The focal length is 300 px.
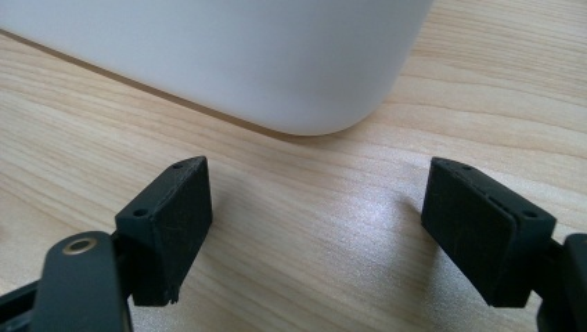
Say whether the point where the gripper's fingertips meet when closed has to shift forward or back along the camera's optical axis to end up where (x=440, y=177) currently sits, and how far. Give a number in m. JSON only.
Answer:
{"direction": "back", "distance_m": 0.029}

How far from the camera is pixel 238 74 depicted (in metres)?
0.089

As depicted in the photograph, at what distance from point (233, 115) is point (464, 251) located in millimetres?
85

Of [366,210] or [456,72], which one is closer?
[366,210]

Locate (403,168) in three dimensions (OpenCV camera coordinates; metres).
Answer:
(0.042, 0.001, 0.113)

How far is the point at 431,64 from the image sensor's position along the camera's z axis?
13.9 centimetres

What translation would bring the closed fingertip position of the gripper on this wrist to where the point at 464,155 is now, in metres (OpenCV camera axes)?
(0.058, -0.011, 0.004)

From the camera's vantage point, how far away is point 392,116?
0.125 metres

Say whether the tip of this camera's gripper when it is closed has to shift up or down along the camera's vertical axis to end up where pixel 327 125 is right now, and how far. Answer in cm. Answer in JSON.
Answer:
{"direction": "up", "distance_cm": 2.0}

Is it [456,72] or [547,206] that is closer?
[547,206]

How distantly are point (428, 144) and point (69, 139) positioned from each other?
14.1 centimetres

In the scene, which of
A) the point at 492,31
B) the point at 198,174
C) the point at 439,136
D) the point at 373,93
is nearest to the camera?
the point at 198,174

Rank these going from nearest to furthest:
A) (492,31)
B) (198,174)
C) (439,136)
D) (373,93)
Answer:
(198,174), (373,93), (439,136), (492,31)

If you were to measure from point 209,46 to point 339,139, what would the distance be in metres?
0.059

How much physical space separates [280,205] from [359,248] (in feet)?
0.099

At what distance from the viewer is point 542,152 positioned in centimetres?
11.8

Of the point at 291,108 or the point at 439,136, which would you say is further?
the point at 439,136

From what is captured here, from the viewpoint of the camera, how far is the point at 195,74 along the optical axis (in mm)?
97

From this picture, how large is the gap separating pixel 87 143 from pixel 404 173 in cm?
12.2

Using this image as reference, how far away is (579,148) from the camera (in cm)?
11.9

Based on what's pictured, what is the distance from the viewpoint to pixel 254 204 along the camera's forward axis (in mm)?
106

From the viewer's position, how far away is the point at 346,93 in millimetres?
90

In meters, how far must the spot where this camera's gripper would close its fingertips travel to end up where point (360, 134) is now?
0.027

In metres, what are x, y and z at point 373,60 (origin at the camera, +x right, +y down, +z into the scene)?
(0.022, -0.029, 0.082)

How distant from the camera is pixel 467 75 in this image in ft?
0.446

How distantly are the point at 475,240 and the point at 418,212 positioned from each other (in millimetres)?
35

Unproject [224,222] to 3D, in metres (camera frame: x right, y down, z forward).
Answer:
(-0.023, 0.019, 0.103)
